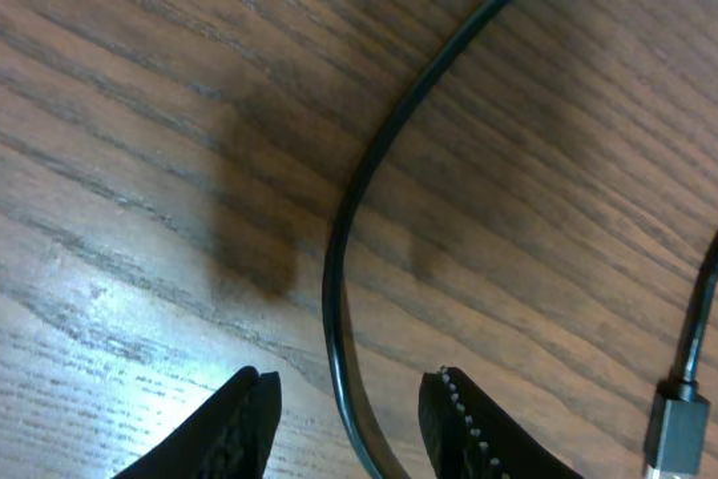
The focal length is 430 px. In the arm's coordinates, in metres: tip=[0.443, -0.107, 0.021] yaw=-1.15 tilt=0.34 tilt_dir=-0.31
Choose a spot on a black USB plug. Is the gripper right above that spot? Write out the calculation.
Black USB plug: at (674, 441)
Spot straight below the gripper: (326, 343)
Offset right in the image ≈ 0.124 m
Offset up in the image ≈ -0.047 m
Image right, in the arm's axes = (cos(yaw), sin(yaw)) = (cos(-1.15), sin(-1.15)) = (0.408, -0.913)
Image up, in the arm's axes = (-sin(yaw), cos(yaw)) = (0.913, 0.408)
Move = offset right × image right + offset up × image up = 0.124 × (0.408, -0.913) + (-0.047) × (0.913, 0.408) = (0.008, -0.132) m
Goal = tip + move = (0.443, -0.107) + (0.008, -0.132) = (0.451, -0.239) m
Distance to move = √(0.008² + (-0.132)²) = 0.132 m
Lined up (within 0.02 m)? 0.132 ≥ 0.02, so no
